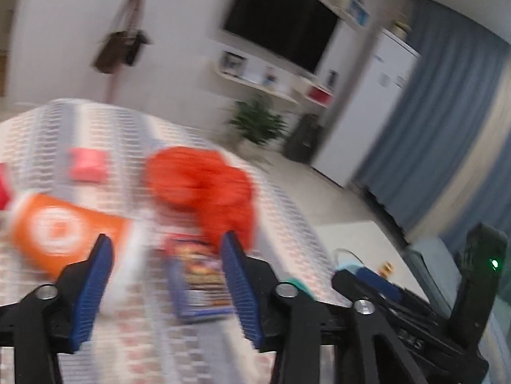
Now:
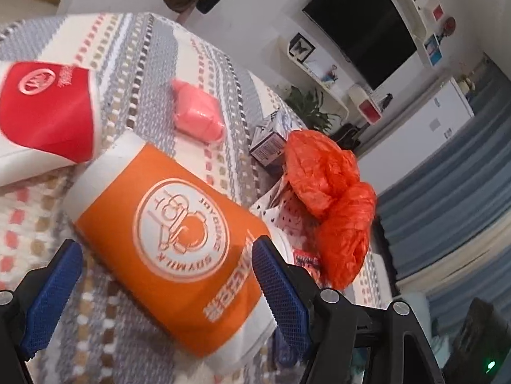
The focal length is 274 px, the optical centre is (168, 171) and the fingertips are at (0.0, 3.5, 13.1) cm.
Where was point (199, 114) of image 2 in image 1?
[84, 166]
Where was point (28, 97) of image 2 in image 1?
out of view
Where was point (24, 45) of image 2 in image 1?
out of view
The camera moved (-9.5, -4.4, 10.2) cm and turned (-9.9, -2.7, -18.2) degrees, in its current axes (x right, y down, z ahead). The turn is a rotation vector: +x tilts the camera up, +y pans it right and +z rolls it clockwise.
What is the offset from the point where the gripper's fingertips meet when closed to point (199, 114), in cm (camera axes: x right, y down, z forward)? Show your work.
In image 1: (84, 166)
Lens distortion: small
Without the rotation = (84, 166) rotated by (9.9, 2.7, 18.2) degrees = (109, 95)
Parallax in x = 109 − 199 = -90 px
Pixels from centre = 109 − 168 = -59 px
Depth = (focal length × move right − pixels from centre × move ahead) ÷ parallax = (274 × (-9.5) − (-59) × 10.2) ÷ (-90) = (-2603 − (-601.8)) ÷ (-90) = -2001.2 ÷ (-90) = 22.2 cm
Right of the camera = (x − centre x) × depth ÷ focal length = (199 − 168) × 22.2 ÷ 274 = 2.5 cm
Down from the camera = (y − centre y) × depth ÷ focal length = (114 − 171) × 22.2 ÷ 274 = -4.6 cm
From the fingertips = (right, down, depth) − fingertips = (2.5, -4.6, 22.2) − (0.0, 3.5, 13.1) = (2.5, -8.1, 9.1) cm
Would the fingertips close on that exact spot? no
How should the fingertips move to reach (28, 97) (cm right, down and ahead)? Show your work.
In image 1: out of view, so can't triangulate
Depth by eye ≈ 12.7 cm
Right of the camera ≈ -7.4 cm
Down from the camera ≈ -3.9 cm
From the fingertips = (right, down, depth) − fingertips = (-7.4, -3.9, 12.7) − (0.0, 3.5, 13.1) = (-7.4, -7.4, -0.4) cm
Would the fingertips close on that exact spot? no
